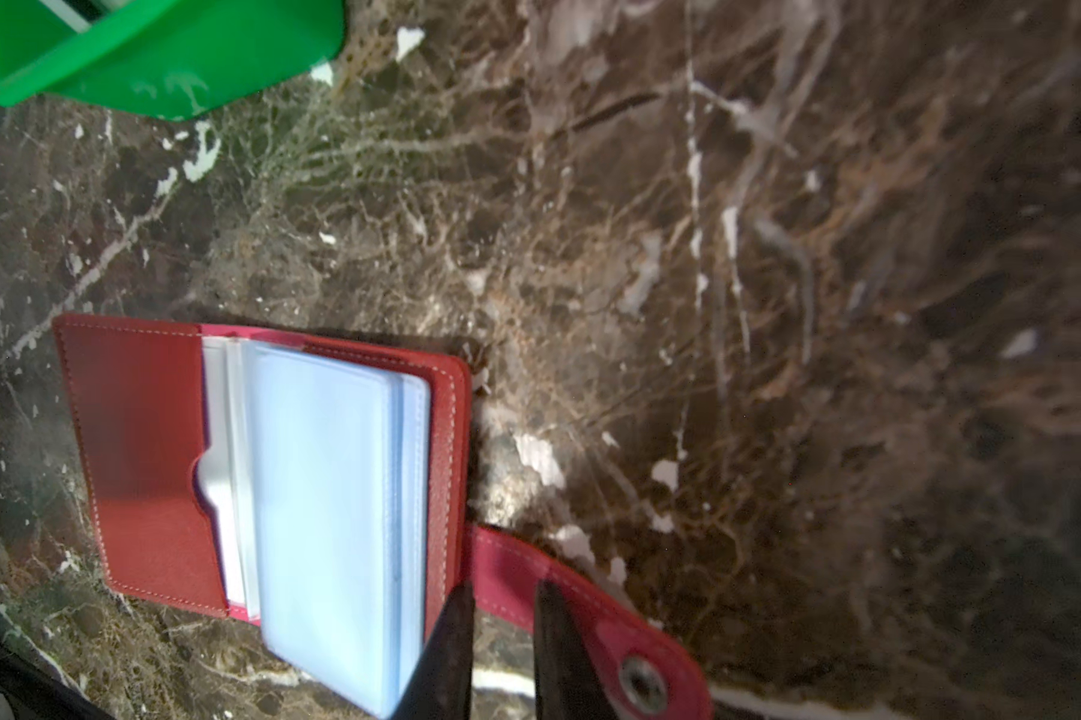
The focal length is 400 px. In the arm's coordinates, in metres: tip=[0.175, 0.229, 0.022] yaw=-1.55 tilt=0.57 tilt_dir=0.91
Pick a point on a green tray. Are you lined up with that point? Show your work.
Green tray: pixel (170, 58)
Spot straight below the gripper: (511, 584)
Offset right in the image ≈ -0.075 m
Offset up in the image ≈ 0.120 m
Image right, in the arm's axes = (cos(yaw), sin(yaw)) = (cos(-1.55), sin(-1.55)) = (0.021, -1.000)
Image up, in the arm's axes = (-sin(yaw), cos(yaw)) = (1.000, 0.021)
Move = offset right · image right + offset up · image up = -0.075 · (0.021, -1.000) + 0.120 · (1.000, 0.021) = (0.118, 0.078) m
Goal = tip + move = (0.175, 0.229) + (0.118, 0.078) = (0.293, 0.307) m
Distance to move = √(0.118² + 0.078²) = 0.141 m
Lined up (within 0.02 m)? 0.141 ≥ 0.02, so no
